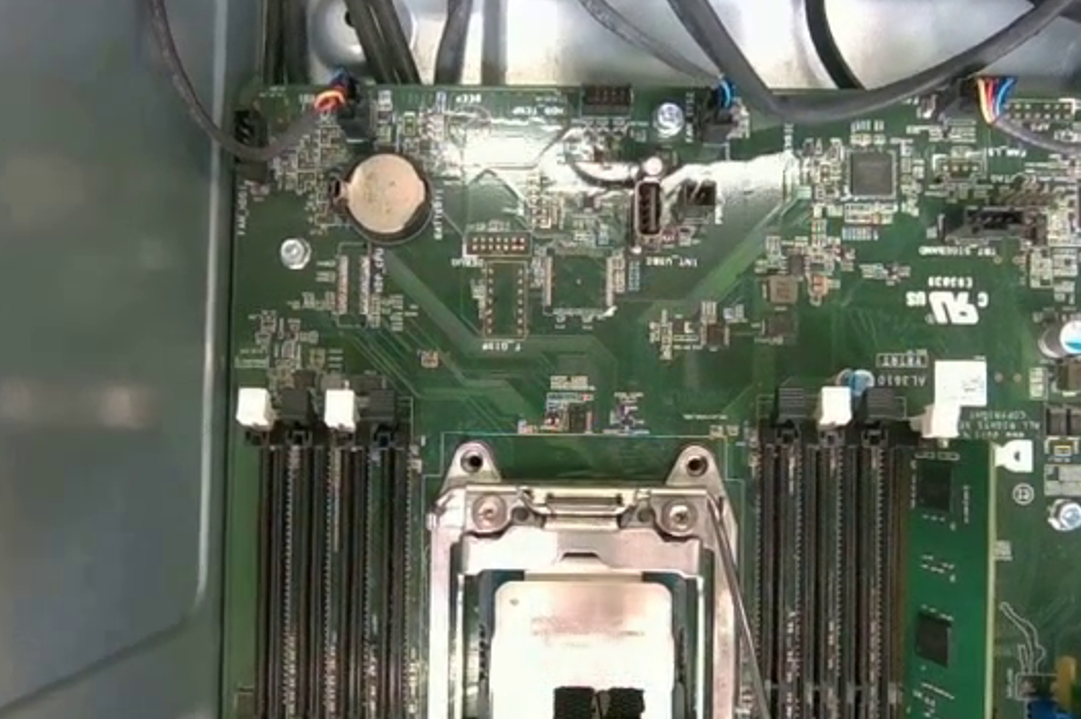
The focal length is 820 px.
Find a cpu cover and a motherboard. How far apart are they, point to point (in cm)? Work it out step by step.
Cpu cover: pixel (451, 627), depth: about 20.2 cm
Motherboard: pixel (578, 321), depth: about 20.6 cm
Gap across the image: about 8.3 cm
Depth gap = 20.6 - 20.2 = 0.4 cm
Total distance = sqrt(gap across the image^2 + depth gap^2) = sqrt(8.3^2 + 0.4^2) = 8.3 cm
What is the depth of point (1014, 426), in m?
0.20
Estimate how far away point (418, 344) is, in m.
0.21
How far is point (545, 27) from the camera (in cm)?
22.3
